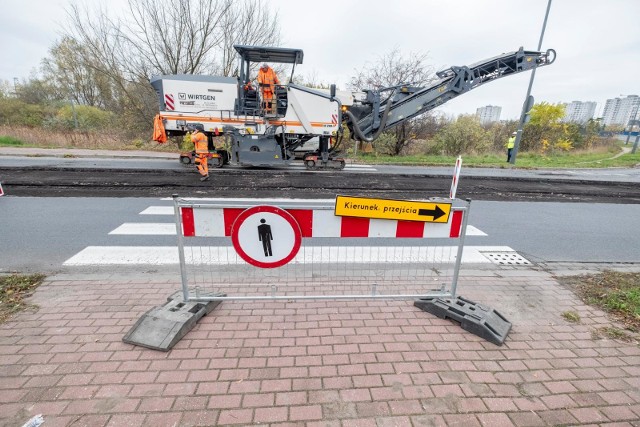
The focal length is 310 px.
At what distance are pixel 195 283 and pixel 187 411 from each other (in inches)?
71.5

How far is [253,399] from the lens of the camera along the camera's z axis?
214cm

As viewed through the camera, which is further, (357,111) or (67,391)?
(357,111)

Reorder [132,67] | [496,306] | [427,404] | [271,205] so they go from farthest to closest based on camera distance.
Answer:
[132,67] → [496,306] → [271,205] → [427,404]

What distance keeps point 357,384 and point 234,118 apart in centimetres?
1099

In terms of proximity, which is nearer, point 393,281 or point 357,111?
point 393,281

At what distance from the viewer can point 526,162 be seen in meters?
18.3

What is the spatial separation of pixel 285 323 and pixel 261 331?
0.24m

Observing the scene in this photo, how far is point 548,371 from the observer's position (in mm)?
2502

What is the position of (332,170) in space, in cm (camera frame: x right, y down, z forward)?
(51, -176, 1273)

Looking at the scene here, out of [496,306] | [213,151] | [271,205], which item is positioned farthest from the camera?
[213,151]

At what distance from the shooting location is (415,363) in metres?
2.51

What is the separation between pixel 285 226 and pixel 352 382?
1.35 m

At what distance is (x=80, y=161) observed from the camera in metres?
12.7

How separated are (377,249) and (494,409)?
116 inches

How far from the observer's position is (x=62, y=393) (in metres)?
2.13

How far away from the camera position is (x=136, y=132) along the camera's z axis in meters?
21.3

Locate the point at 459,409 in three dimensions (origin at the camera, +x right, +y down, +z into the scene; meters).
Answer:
(0.95, 1.33, 2.11)

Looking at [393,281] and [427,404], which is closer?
[427,404]

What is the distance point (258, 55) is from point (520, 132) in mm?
13861

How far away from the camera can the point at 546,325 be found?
3.13 m

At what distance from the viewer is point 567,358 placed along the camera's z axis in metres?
2.66

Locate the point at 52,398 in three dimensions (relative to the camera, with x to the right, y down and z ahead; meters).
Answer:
(-1.80, 1.25, 2.10)
